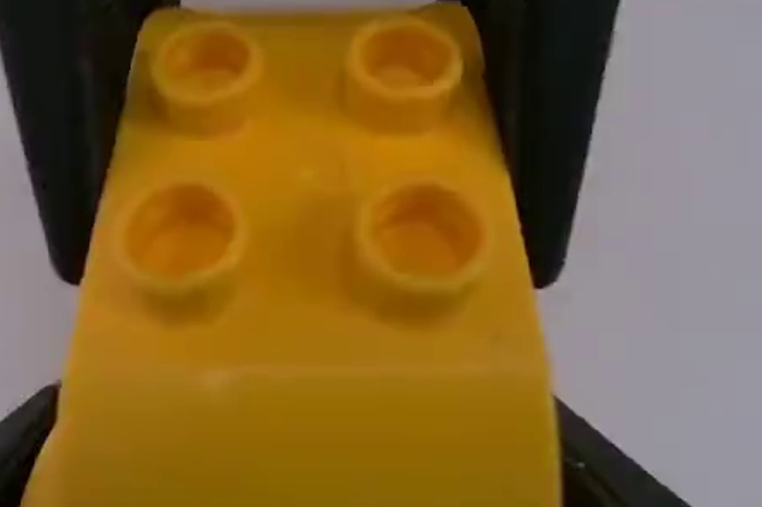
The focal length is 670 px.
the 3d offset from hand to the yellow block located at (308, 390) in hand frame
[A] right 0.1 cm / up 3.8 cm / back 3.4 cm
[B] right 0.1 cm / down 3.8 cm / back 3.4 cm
A
